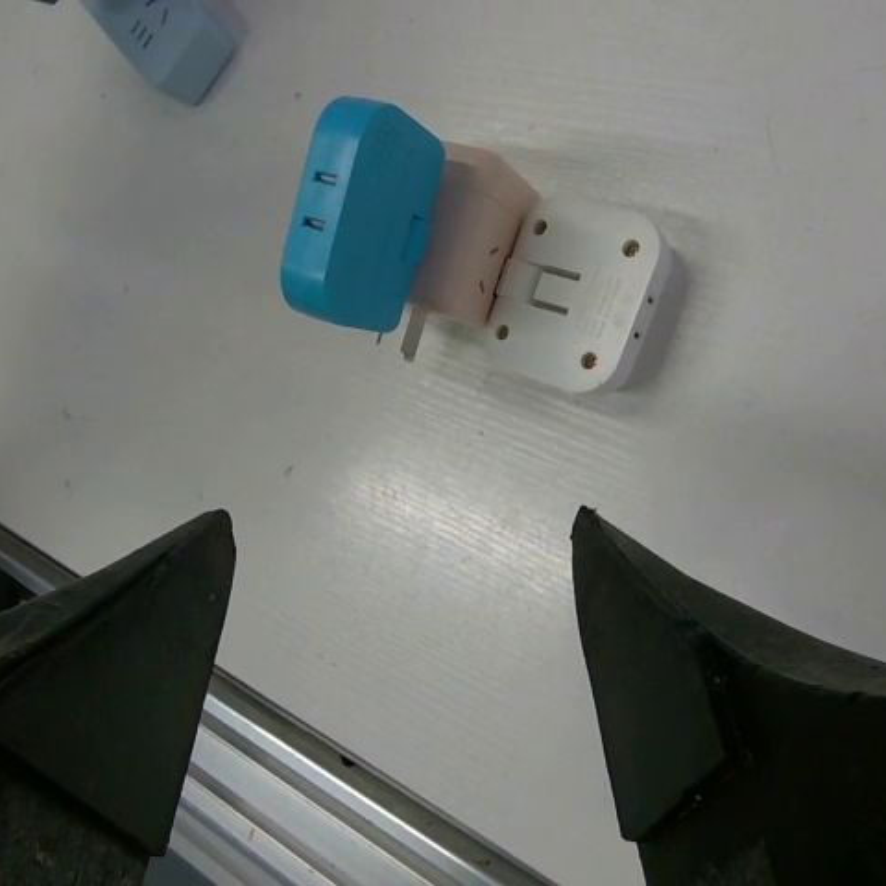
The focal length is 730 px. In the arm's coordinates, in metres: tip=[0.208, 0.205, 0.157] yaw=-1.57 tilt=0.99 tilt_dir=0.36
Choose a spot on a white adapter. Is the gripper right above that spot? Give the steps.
White adapter: at (584, 277)
Where the gripper would land: (599, 495)
Gap right in the image ≈ 0.004 m
Gap up in the image ≈ 0.077 m
Image right, in the arm's axes = (cos(yaw), sin(yaw)) = (cos(-1.57), sin(-1.57)) = (0.001, -1.000)
Image up, in the arm's axes = (-sin(yaw), cos(yaw)) = (1.000, 0.001)
Move = gap right · image right + gap up · image up = 0.004 · (0.001, -1.000) + 0.077 · (1.000, 0.001) = (0.077, -0.004) m
New position = tip + move = (0.208, 0.205) + (0.077, -0.004) = (0.285, 0.201) m
Length of the move = √(0.077² + (-0.004)²) = 0.077 m
Lined up (within 0.02 m)? 0.077 ≥ 0.02, so no
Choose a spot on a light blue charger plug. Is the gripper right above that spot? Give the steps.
Light blue charger plug: at (178, 41)
Where the gripper would land: (599, 495)
Gap right in the image ≈ -0.193 m
Gap up in the image ≈ 0.215 m
Image right, in the arm's axes = (cos(yaw), sin(yaw)) = (cos(-1.57), sin(-1.57)) = (0.001, -1.000)
Image up, in the arm's axes = (-sin(yaw), cos(yaw)) = (1.000, 0.001)
Move = gap right · image right + gap up · image up = -0.193 · (0.001, -1.000) + 0.215 · (1.000, 0.001) = (0.215, 0.193) m
New position = tip + move = (0.208, 0.205) + (0.215, 0.193) = (0.423, 0.398) m
Length of the move = √(0.215² + 0.193²) = 0.289 m
Lined up (within 0.02 m)? 0.289 ≥ 0.02, so no
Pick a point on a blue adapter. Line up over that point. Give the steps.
Blue adapter: at (359, 235)
Where the gripper would land: (599, 495)
Gap right in the image ≈ -0.040 m
Gap up in the image ≈ 0.079 m
Image right, in the arm's axes = (cos(yaw), sin(yaw)) = (cos(-1.57), sin(-1.57)) = (0.001, -1.000)
Image up, in the arm's axes = (-sin(yaw), cos(yaw)) = (1.000, 0.001)
Move = gap right · image right + gap up · image up = -0.040 · (0.001, -1.000) + 0.079 · (1.000, 0.001) = (0.079, 0.040) m
New position = tip + move = (0.208, 0.205) + (0.079, 0.040) = (0.287, 0.245) m
Length of the move = √(0.079² + 0.040²) = 0.089 m
Lined up already (within 0.02 m)? 0.089 ≥ 0.02, so no
